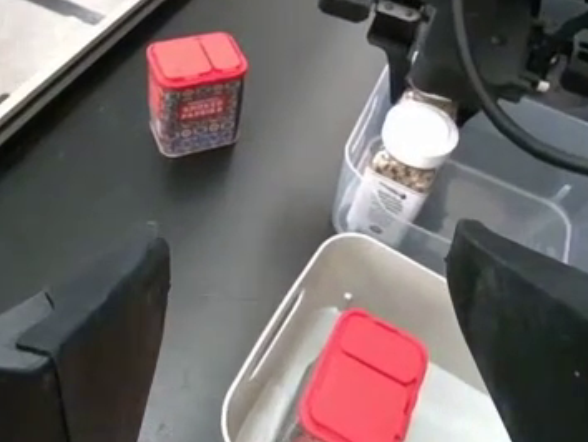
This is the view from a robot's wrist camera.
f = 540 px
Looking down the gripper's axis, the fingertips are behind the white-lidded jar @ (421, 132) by 214 millimetres.
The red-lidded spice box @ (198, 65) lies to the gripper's left.
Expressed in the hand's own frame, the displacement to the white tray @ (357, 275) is 50 millimetres to the right, 124 millimetres down and 186 millimetres forward.
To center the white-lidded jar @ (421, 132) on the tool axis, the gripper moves 88 millimetres to the right and 42 millimetres down.
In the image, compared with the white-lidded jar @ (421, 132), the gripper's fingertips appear lower.
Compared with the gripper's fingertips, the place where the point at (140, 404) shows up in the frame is lower.
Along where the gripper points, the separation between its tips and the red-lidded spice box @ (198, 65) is 285 millimetres.
